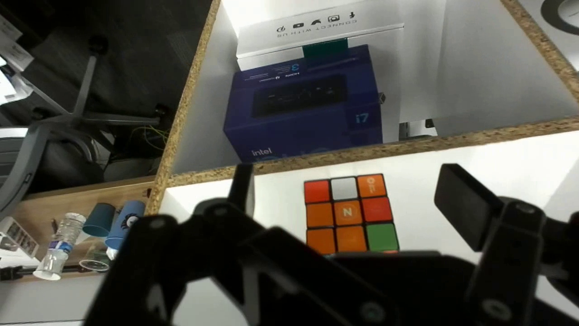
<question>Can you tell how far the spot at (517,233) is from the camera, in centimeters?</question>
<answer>The depth is 9.5 cm.</answer>
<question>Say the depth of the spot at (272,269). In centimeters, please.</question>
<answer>Depth: 8.5 cm.</answer>
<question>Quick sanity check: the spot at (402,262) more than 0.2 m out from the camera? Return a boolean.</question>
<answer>False</answer>
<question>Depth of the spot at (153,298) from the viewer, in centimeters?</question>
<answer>7.7 cm.</answer>
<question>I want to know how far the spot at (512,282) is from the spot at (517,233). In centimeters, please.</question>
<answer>About 2.7 cm, straight-line.</answer>
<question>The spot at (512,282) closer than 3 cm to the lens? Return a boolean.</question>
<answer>False</answer>
